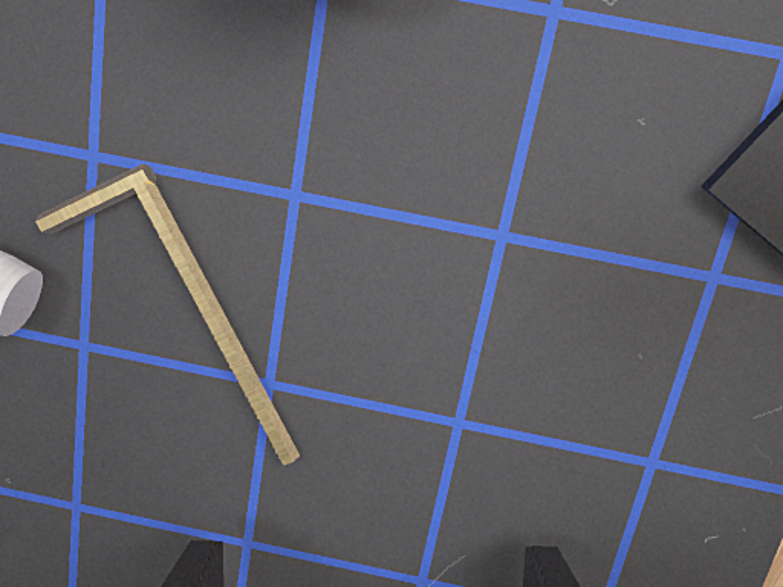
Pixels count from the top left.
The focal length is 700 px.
The axial distance from the jaws to the hex key is 0.006 m.
For the fingers to line up with the hex key, the hand should shift 0.037 m left.
Viewed through the wrist-mounted camera, the hex key is displaced vertically from the gripper's boresight by 0.066 m up.
With the gripper as reference, pixel column 224, row 537 sits to the left.
In its own frame, the gripper should go toward pixel column 198, row 473 by 0.040 m left and 0.019 m up.
